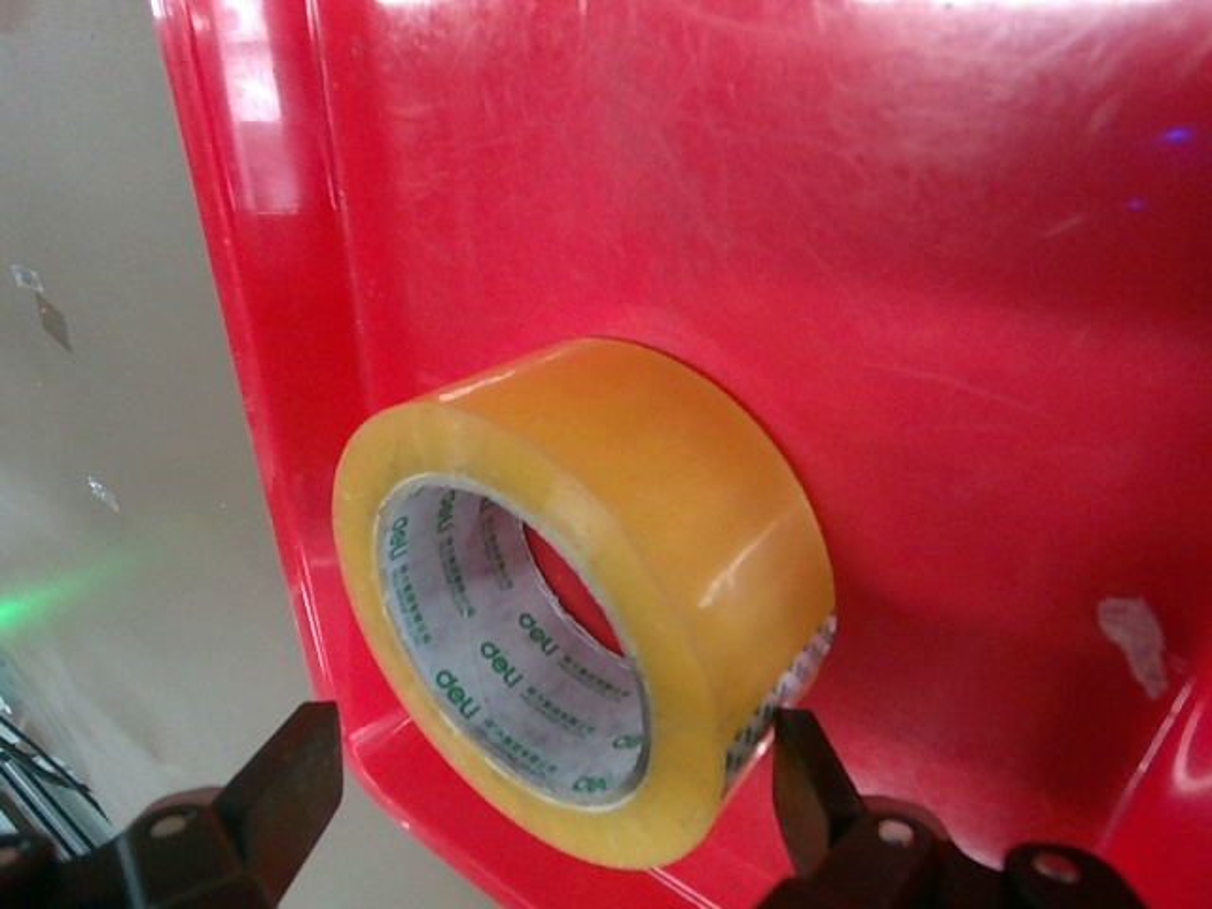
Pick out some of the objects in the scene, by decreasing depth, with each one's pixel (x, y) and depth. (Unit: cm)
1. yellow tape roll: [701, 546], 12.7 cm
2. red plastic tray: [955, 258], 12.0 cm

